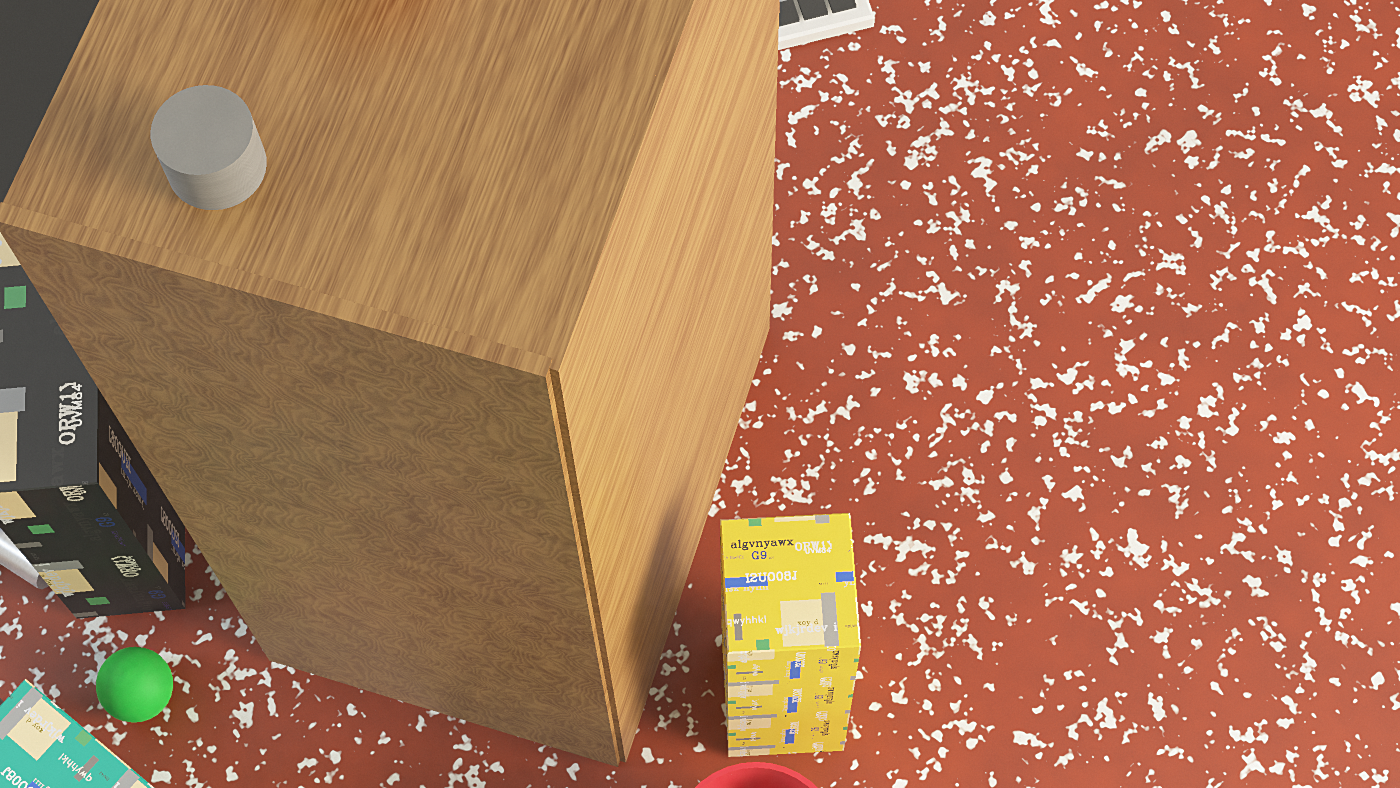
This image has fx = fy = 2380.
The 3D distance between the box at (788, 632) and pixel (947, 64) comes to 0.50 m.
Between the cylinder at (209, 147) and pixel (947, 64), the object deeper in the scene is pixel (947, 64).
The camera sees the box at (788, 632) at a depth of 1.17 m.
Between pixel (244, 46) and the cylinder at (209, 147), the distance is 0.06 m.
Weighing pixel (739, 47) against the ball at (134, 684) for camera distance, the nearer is pixel (739, 47).
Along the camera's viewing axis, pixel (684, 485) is 1.27 m out.
